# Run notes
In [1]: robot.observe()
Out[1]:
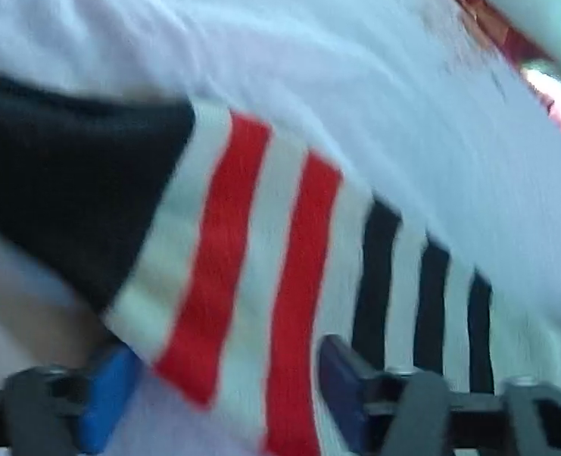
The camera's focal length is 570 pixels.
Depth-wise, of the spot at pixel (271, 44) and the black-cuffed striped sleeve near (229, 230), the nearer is the black-cuffed striped sleeve near (229, 230).
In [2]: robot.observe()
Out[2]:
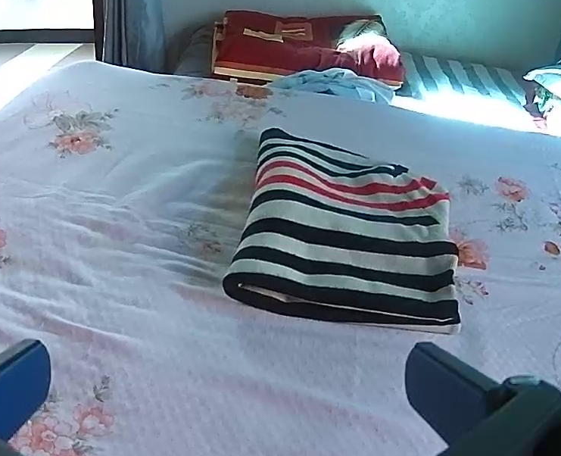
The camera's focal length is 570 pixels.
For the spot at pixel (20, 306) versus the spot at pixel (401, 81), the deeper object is the spot at pixel (401, 81).
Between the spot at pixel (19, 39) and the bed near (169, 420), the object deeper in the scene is the spot at pixel (19, 39).
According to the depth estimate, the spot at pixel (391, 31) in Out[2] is 2.152 m from the camera.
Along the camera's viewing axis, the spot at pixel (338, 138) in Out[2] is 0.823 m out.
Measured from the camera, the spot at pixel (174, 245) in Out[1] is 0.163 m away.
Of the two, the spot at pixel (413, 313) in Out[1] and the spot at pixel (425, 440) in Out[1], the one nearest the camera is the spot at pixel (425, 440) in Out[1].
